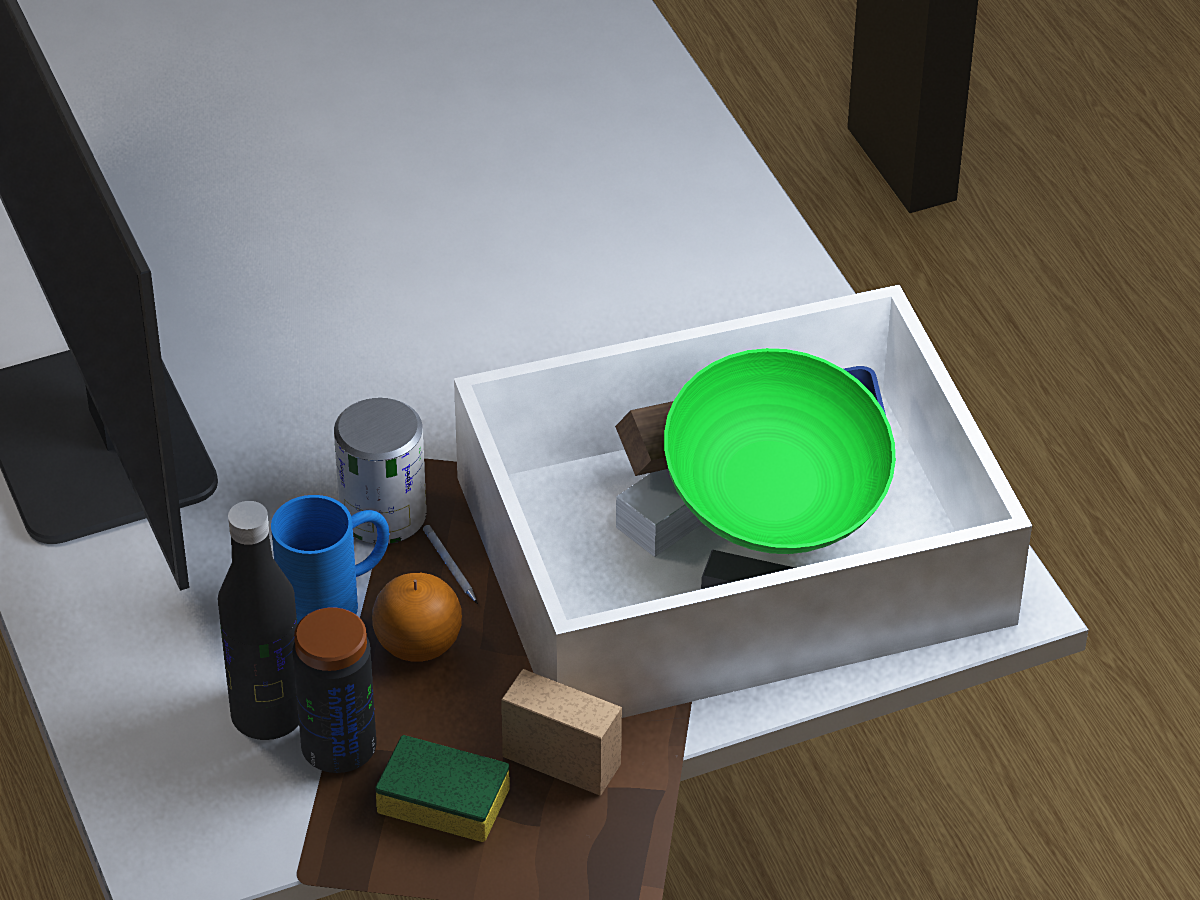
**Question:** Could you tell me how far apart the sponge @ (x=442, y=788) and the bowl @ (x=779, y=450) really are?
(A) 0.20 m
(B) 0.09 m
(C) 0.42 m
(D) 0.04 m
**Answer:** (C) 0.42 m

**Question:** From where this photo was taken, how far away is the spot at (x=1015, y=486)?
(A) 3.91 m
(B) 8.97 m
(C) 5.92 m
(D) 2.58 m
**Answer:** (A) 3.91 m

**Question:** I'd like the distance from the camera to the spot at (x=838, y=736).
(A) 7.16 m
(B) 3.64 m
(C) 14.07 m
**Answer:** (B) 3.64 m

